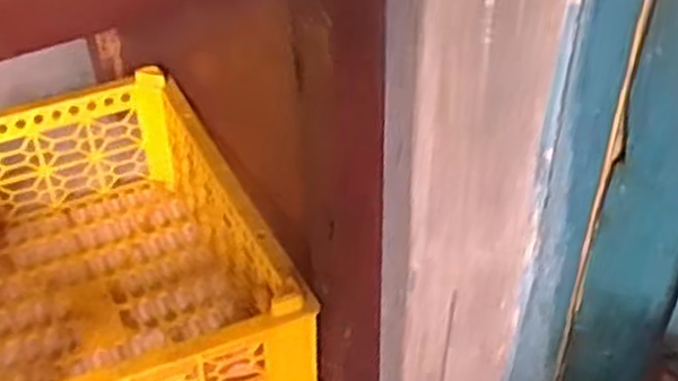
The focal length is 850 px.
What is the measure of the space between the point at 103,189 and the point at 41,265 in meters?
0.088

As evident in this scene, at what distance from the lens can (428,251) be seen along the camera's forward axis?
0.512 meters

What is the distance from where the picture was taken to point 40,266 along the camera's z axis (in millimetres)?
655

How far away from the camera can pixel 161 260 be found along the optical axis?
0.655m

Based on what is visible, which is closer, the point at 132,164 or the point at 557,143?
the point at 557,143

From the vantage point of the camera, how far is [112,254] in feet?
2.173

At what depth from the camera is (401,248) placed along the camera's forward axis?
0.508m

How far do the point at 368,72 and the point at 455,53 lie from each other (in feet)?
0.220

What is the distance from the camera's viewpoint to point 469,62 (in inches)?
17.55

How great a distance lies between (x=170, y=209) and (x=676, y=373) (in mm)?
414

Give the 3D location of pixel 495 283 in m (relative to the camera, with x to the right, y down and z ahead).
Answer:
(0.103, 0.062, 0.564)

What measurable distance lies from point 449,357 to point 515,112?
18.9cm

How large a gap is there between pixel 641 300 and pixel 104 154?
0.428 meters

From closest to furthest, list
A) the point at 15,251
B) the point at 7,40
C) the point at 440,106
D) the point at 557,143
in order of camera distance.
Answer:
1. the point at 7,40
2. the point at 440,106
3. the point at 557,143
4. the point at 15,251

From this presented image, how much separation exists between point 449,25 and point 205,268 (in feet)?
0.987

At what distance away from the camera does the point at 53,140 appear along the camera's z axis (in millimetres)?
675

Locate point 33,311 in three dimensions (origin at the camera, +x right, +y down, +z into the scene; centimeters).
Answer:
(-22.7, 9.0, 61.7)

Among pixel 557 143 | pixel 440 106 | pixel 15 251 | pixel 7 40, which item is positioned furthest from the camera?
pixel 15 251

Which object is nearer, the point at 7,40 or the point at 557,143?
the point at 7,40

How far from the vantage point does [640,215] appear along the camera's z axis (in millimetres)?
470

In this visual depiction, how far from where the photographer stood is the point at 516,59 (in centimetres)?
46.3

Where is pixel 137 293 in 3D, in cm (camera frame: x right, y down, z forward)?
(-15.0, 7.7, 62.3)
